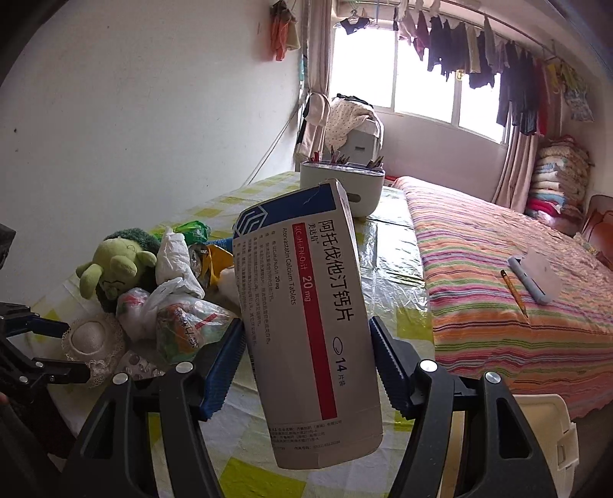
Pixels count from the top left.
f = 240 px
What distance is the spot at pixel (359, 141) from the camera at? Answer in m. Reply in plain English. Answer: The spot at pixel (359, 141) lies at roughly 1.92 metres from the camera.
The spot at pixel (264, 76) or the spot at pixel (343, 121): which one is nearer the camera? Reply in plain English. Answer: Between the spot at pixel (264, 76) and the spot at pixel (343, 121), the lens is nearest to the spot at pixel (264, 76).
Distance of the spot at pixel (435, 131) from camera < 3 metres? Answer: yes
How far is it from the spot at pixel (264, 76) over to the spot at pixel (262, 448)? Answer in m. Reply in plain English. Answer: The distance from the spot at pixel (264, 76) to the spot at pixel (262, 448) is 1.42 metres.
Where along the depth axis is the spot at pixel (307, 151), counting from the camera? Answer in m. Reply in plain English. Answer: The camera sees the spot at pixel (307, 151) at a depth of 1.68 metres.
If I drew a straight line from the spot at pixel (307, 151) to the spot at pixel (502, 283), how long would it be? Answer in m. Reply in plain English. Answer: distance from the spot at pixel (307, 151) to the spot at pixel (502, 283) is roughly 1.65 metres
